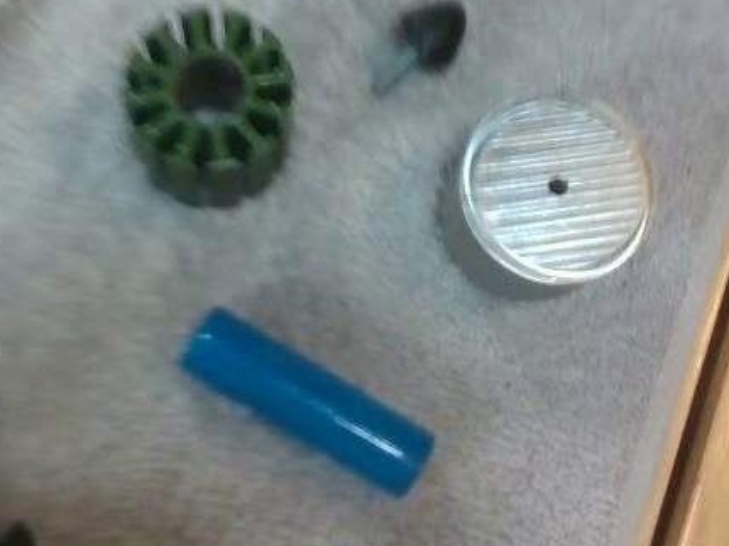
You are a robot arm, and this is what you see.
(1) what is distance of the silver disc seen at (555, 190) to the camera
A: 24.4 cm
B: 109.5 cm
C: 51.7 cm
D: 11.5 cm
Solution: A
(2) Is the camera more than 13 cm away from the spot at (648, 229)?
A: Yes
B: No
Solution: A
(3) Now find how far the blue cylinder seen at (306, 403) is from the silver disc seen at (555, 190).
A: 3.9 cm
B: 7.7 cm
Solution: B
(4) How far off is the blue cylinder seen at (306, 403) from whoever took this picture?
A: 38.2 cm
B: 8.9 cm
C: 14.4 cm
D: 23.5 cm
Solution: D
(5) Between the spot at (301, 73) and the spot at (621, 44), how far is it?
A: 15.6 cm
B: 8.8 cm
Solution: B
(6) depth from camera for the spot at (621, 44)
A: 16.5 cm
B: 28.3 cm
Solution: B
